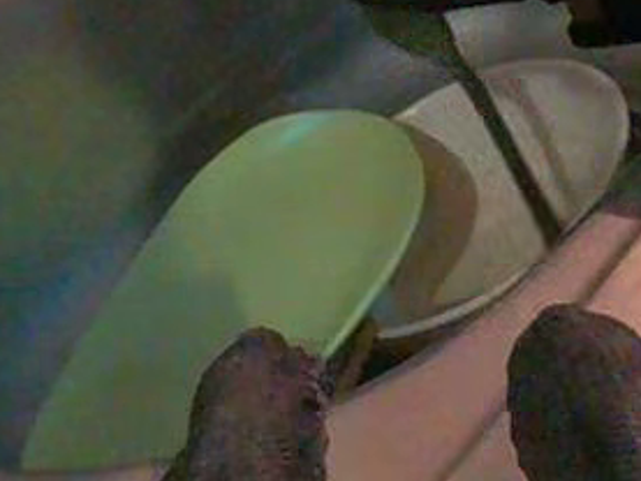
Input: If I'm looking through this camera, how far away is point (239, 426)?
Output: 8.2 centimeters
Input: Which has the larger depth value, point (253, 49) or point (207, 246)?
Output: point (253, 49)
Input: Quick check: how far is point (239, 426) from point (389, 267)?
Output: 29.0 centimeters
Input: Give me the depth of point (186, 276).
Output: 47.2 centimeters
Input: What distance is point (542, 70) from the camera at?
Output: 44.0 centimeters
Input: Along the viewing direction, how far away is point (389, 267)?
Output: 37.0 centimeters
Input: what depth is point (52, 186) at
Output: 49.1 centimeters
